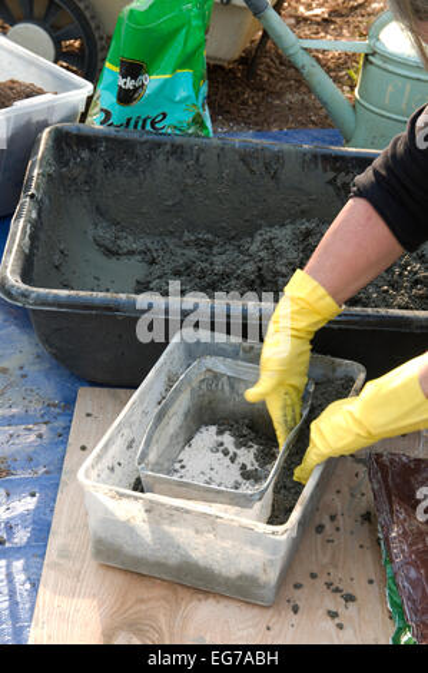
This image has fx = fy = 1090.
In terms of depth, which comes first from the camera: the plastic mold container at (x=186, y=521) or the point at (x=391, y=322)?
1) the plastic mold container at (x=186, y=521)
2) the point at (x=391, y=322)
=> 1
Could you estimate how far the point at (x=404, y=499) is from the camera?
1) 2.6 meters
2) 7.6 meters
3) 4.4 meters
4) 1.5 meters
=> 4
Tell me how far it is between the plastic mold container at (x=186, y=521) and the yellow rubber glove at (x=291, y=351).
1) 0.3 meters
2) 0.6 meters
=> 1
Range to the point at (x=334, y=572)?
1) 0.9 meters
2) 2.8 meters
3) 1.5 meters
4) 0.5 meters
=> 3
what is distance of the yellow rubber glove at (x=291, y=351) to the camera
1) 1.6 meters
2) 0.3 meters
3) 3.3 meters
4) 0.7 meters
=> 1
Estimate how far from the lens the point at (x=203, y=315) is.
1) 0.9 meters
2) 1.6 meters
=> 2
